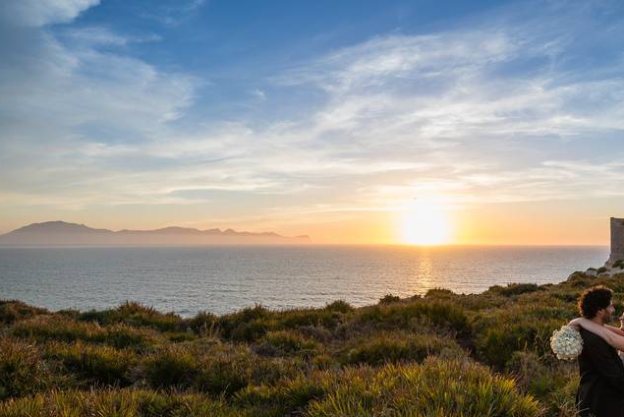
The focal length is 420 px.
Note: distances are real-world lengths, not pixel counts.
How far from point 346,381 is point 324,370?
1.78m

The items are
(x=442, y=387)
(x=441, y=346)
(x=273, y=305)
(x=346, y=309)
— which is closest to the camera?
(x=442, y=387)

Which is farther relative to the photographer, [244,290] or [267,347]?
[244,290]

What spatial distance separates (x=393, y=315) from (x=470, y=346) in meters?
3.06

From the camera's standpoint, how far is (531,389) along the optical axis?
690 centimetres

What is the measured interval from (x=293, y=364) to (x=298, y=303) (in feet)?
127

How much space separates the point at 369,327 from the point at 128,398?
8196 mm

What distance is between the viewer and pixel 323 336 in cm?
1289

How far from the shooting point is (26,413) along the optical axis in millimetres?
5150

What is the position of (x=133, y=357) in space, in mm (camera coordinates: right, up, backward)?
(-3645, -3161, -9149)

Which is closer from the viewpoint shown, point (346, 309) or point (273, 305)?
point (346, 309)

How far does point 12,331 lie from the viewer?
11.7 m

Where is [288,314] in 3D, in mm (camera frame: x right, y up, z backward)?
(-780, -3932, -15303)

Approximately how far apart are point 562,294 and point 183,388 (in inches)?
664

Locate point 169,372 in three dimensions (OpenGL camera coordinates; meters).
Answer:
(-2.72, -3.25, -8.47)

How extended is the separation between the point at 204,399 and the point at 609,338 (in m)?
5.95

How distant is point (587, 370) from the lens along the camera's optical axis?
17.1ft

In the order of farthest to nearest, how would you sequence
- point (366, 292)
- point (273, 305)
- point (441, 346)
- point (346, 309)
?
point (366, 292) > point (273, 305) > point (346, 309) > point (441, 346)

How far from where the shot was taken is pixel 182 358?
8.68 m

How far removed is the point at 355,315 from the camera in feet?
49.2

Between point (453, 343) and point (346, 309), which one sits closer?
point (453, 343)

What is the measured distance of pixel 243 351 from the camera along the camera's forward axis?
10.2 m

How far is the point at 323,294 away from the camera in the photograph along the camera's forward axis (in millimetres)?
57636
